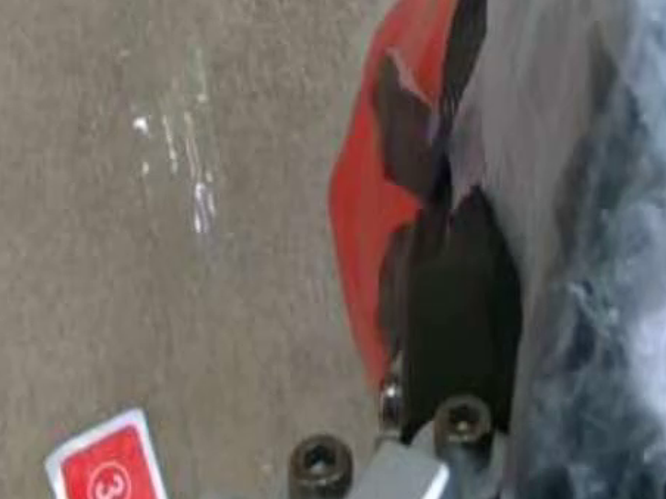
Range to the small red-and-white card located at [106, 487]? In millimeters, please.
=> 394 millimeters.
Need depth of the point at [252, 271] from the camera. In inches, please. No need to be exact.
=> 17 inches.
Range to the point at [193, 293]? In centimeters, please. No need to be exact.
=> 41 centimeters.
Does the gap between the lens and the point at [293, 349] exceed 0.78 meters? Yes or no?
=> No.
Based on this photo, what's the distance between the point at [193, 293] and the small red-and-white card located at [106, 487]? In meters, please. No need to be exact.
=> 0.09 meters.
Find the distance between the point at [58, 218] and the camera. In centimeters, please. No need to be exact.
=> 40 centimeters.
